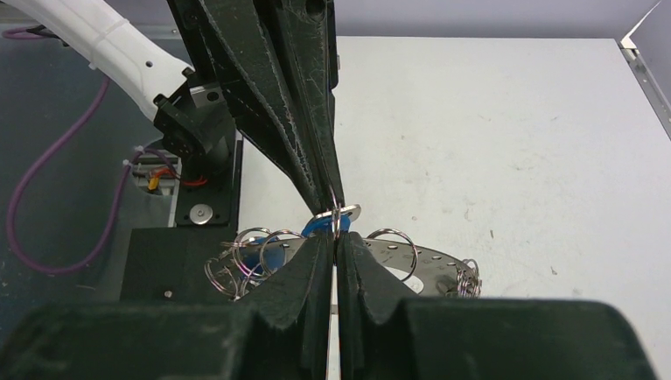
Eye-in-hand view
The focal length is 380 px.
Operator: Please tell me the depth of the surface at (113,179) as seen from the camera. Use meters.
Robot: Roughly 0.526 m.
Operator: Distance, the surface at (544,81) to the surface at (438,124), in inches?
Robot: About 9.2 in, straight-line.
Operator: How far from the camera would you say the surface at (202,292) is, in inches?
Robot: About 18.0 in from the camera.
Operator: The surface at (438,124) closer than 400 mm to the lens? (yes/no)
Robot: no
